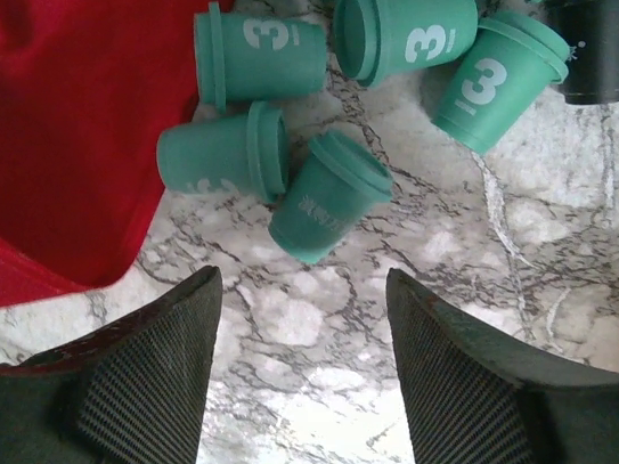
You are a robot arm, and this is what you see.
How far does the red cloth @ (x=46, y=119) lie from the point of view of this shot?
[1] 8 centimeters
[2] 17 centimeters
[2] 17 centimeters
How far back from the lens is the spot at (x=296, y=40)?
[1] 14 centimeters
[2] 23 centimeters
[1] 14 centimeters
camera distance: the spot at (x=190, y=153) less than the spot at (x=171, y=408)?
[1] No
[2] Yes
[1] No
